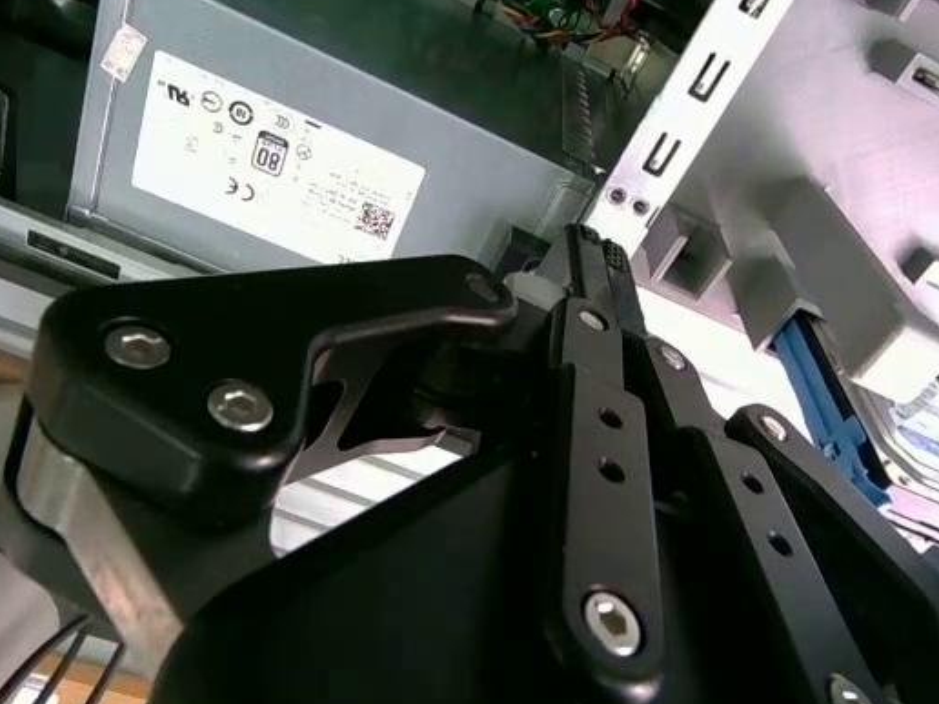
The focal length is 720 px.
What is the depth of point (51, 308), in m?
0.075
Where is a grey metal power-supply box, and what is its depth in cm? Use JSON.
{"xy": [292, 102], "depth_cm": 19.6}
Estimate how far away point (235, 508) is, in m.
0.072
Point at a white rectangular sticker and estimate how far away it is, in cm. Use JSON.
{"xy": [228, 155], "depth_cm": 20.4}
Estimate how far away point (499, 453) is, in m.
0.092
